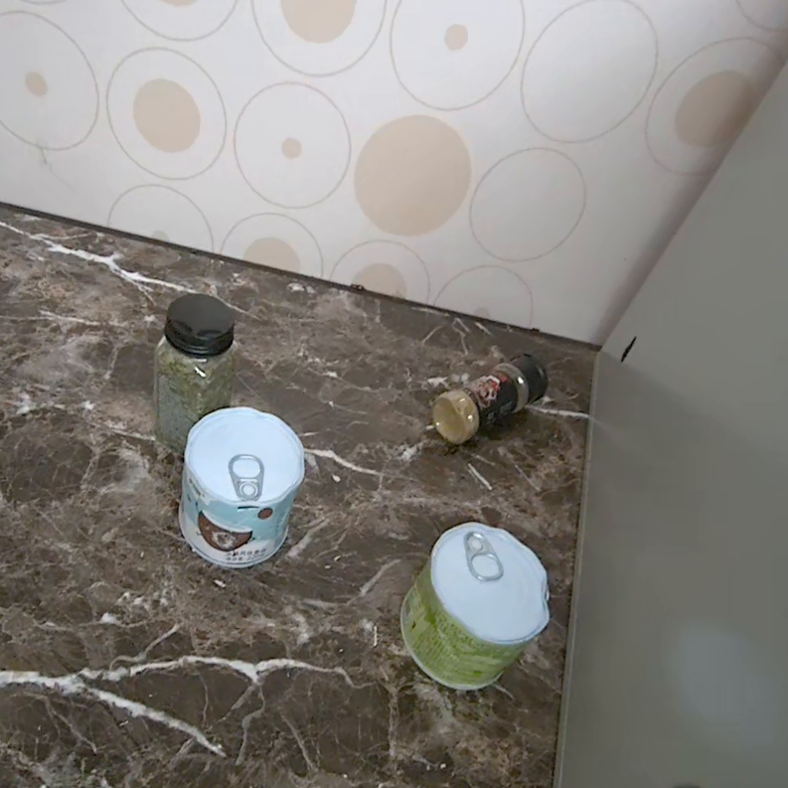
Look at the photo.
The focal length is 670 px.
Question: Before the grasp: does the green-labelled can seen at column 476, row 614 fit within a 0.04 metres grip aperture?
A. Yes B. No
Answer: B. No

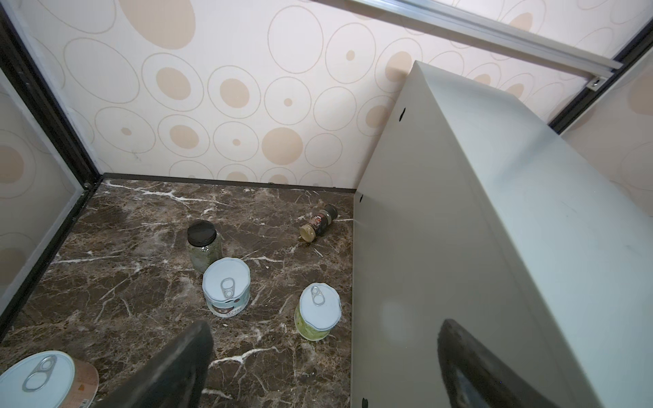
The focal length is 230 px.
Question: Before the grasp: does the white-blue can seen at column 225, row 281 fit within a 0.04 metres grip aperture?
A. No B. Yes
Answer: A. No

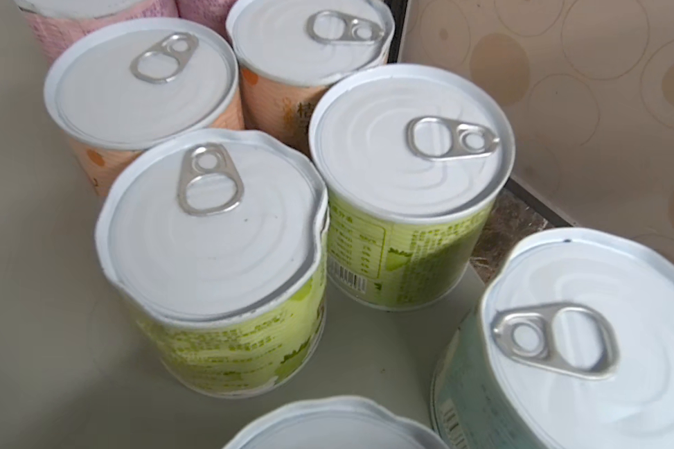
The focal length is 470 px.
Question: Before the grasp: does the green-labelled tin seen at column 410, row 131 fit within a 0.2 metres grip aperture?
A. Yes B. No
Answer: A. Yes

